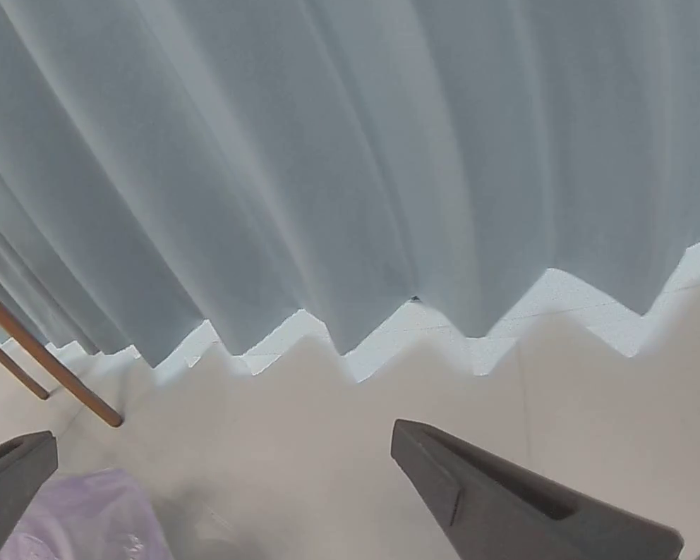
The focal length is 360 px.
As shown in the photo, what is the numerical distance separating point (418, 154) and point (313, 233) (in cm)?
13.8

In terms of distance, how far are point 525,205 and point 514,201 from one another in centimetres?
2.4

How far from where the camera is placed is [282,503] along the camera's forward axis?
15.39 inches

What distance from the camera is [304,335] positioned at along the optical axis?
23.92 inches

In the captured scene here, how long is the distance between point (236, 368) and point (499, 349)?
404mm

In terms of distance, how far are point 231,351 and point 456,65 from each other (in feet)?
1.638

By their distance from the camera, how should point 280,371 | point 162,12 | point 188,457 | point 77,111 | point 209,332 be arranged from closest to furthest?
point 162,12 → point 77,111 → point 188,457 → point 280,371 → point 209,332

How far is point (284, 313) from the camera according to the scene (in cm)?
59.8

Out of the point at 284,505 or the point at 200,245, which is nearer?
the point at 284,505

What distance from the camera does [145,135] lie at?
0.385 meters

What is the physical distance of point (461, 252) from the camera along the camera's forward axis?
385mm

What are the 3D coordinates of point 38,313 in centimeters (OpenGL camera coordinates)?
(-76.7, -9.9, -69.1)

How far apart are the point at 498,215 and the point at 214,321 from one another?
16.19 inches

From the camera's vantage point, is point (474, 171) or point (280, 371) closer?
point (474, 171)

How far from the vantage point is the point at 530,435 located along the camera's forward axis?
0.374m

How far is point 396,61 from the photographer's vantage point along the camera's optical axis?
11.03 inches

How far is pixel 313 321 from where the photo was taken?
0.623 m

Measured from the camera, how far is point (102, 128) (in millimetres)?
350

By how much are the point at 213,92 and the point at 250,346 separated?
407 mm

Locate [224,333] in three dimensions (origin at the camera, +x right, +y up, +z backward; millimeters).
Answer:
(-194, -86, -548)

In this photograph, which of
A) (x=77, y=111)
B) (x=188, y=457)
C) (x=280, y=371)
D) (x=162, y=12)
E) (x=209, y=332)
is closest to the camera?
(x=162, y=12)

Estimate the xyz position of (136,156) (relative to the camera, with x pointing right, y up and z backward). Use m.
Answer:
(-0.260, 0.158, -0.386)

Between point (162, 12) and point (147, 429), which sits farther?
point (147, 429)
